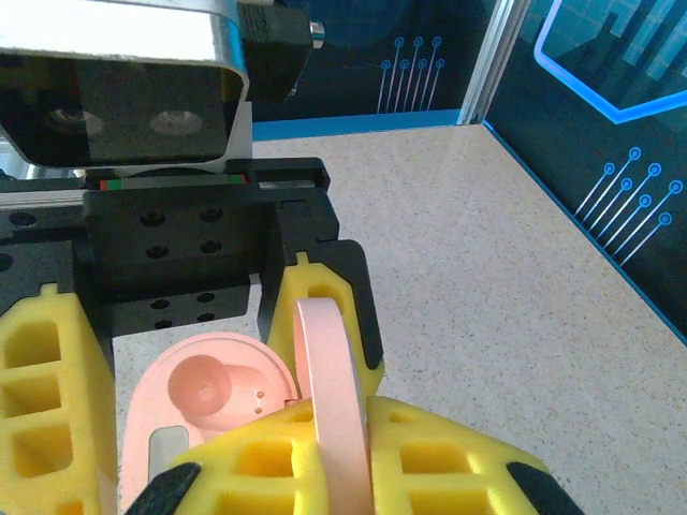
**Where's the lid at (326, 376) relative to you, gripper frame, all three ways? Measure in m. Roughly is fine.**
0.00 m left, 0.02 m up, 0.01 m back

